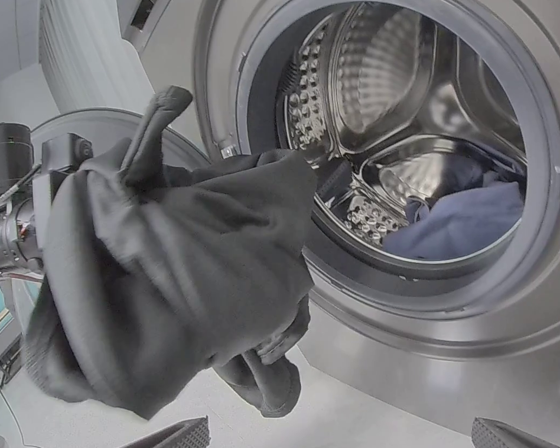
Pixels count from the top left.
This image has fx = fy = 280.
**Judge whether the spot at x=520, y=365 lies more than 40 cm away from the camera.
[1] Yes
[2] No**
2

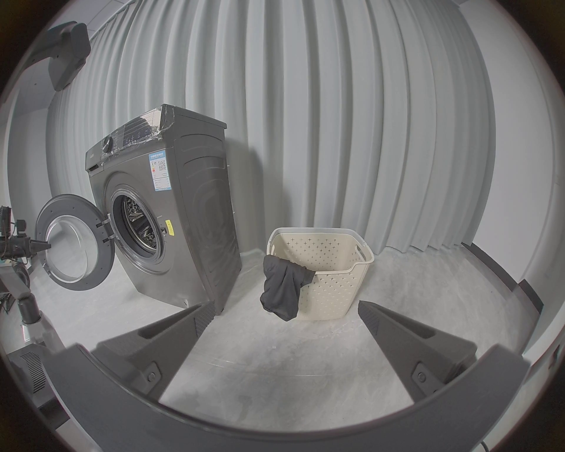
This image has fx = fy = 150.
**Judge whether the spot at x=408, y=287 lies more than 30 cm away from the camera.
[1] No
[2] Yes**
2

